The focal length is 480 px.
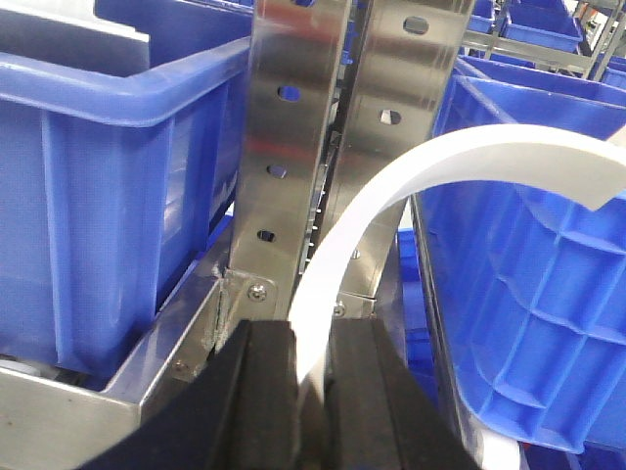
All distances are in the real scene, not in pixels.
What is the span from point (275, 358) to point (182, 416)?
0.92 inches

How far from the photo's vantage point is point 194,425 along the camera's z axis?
73 mm

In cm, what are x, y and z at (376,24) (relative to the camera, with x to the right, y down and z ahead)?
(4.0, -10.1, 26.0)

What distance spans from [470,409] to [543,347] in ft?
0.22

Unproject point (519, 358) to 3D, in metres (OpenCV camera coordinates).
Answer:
(0.136, 0.090, 0.304)

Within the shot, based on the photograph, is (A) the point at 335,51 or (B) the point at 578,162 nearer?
(B) the point at 578,162

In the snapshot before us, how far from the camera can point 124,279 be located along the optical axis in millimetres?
281

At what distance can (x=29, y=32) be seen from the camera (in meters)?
0.23

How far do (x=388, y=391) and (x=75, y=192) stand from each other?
211mm

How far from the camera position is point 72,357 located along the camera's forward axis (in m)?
0.30

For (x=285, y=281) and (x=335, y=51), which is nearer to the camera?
(x=335, y=51)

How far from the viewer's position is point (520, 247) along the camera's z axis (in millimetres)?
307

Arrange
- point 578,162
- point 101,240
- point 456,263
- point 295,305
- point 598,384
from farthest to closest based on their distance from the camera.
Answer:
point 456,263
point 598,384
point 101,240
point 578,162
point 295,305

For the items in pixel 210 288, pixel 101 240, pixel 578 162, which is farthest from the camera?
pixel 210 288

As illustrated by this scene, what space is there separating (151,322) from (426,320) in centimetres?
25.3

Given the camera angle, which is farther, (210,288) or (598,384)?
(210,288)

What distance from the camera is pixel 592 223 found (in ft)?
0.84

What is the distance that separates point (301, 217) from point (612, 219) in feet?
0.58

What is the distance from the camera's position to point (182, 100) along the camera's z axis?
24.9cm

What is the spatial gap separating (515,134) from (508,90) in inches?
21.37

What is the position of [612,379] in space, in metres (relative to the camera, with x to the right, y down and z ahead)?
(0.184, 0.098, 0.287)

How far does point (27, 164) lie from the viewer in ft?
0.79

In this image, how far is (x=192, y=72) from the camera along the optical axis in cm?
25.9
